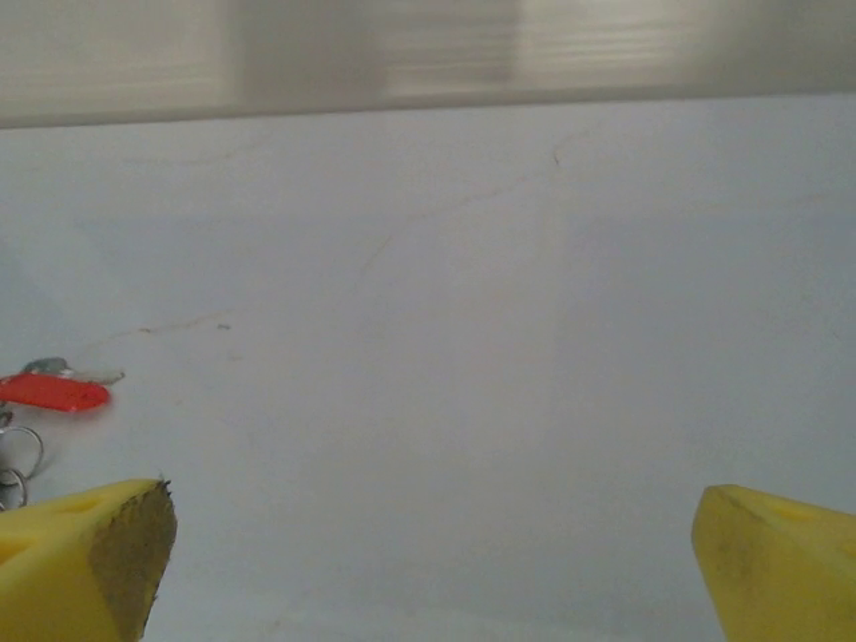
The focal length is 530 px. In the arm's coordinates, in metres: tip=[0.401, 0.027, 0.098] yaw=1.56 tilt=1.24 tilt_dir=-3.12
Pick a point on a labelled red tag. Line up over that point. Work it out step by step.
Labelled red tag: pixel (28, 388)
Going straight down, the gripper lands at: (460, 634)
Error right in the picture ≈ -0.183 m
Error up in the picture ≈ 0.095 m
Picture right, in the arm's axes = (cos(yaw), sin(yaw)) = (cos(1.56), sin(1.56)) = (0.011, 1.000)
Picture up, in the arm's axes = (-sin(yaw), cos(yaw)) = (-1.000, 0.011)
Move = error right × picture right + error up × picture up = -0.183 × (0.011, 1.000) + 0.095 × (-1.000, 0.011) = (-0.097, -0.182) m
Target = tip + move = (0.401, 0.027) + (-0.097, -0.182) = (0.304, -0.155) m
Length of the move = √((-0.097)² + (-0.182)²) = 0.206 m
Lined up before moving (within 0.02 m)? 0.206 ≥ 0.02, so no
